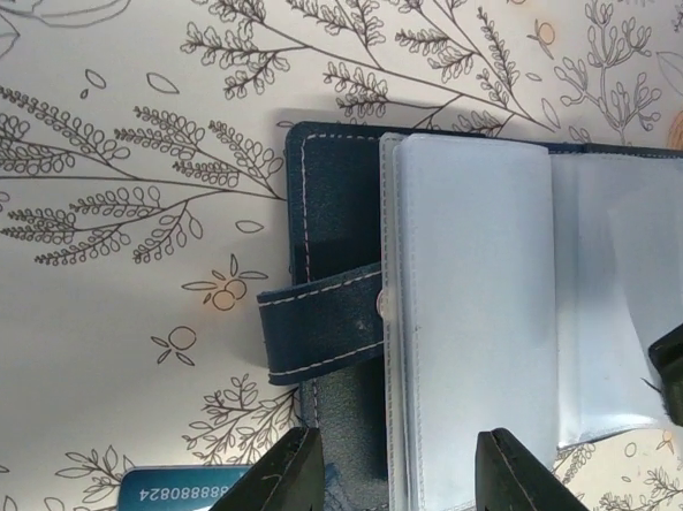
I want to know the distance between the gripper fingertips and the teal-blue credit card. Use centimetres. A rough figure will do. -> 6
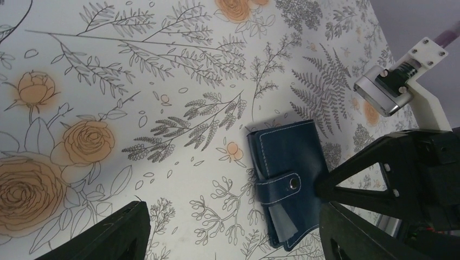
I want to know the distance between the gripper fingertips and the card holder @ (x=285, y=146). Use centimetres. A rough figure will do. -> 12
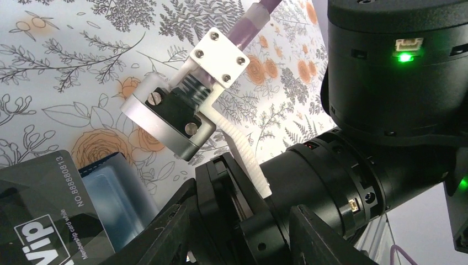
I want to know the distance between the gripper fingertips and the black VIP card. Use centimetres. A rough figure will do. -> 10
